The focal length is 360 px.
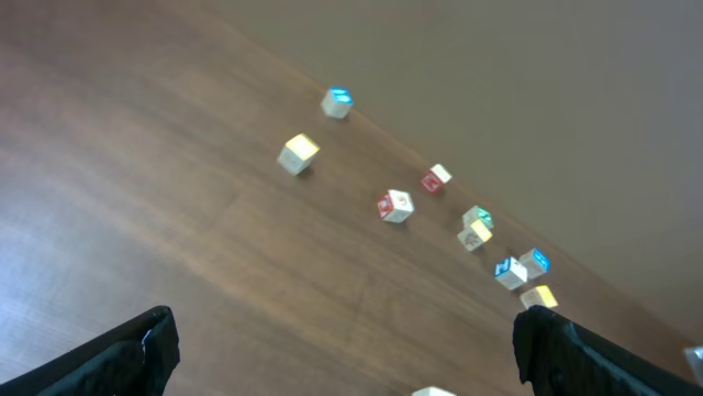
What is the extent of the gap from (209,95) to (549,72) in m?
0.447

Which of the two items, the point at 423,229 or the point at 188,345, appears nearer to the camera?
the point at 188,345

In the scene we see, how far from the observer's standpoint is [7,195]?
26.2 cm

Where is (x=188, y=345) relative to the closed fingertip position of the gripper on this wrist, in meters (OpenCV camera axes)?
(-0.121, 0.075, 0.168)

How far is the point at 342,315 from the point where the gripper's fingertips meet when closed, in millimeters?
262

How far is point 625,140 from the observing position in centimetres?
50.8

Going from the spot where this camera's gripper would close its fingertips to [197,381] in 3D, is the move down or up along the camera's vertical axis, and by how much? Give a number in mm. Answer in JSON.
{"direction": "down", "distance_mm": 96}

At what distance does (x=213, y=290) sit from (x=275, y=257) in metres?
0.067

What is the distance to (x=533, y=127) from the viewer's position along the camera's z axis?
0.531 meters

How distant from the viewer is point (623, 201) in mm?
569

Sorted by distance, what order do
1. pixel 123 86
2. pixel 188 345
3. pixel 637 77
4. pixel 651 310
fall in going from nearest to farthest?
1. pixel 188 345
2. pixel 123 86
3. pixel 637 77
4. pixel 651 310

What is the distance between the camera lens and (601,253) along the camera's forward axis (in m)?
0.644

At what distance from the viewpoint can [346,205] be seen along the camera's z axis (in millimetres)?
441

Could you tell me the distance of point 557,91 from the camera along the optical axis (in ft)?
1.615

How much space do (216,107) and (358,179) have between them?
199mm

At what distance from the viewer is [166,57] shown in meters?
0.438

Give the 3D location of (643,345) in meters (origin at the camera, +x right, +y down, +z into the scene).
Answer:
(0.496, 0.251, 0.603)

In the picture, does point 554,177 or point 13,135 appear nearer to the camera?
point 13,135

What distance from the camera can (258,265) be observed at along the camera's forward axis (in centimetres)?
33.1

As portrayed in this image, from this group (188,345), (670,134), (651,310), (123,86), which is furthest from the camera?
(651,310)

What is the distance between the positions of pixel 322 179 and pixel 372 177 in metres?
0.087

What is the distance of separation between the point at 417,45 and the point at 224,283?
40.3cm

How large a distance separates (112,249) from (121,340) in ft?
0.811

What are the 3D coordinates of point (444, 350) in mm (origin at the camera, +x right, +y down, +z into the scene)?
(98, 162, 381)

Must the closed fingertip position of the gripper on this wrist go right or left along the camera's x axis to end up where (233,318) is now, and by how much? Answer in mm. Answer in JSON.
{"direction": "left", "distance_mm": 97}

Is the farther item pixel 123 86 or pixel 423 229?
pixel 423 229

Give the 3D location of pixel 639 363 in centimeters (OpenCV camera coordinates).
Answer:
(5.1, 3.0, 6.3)
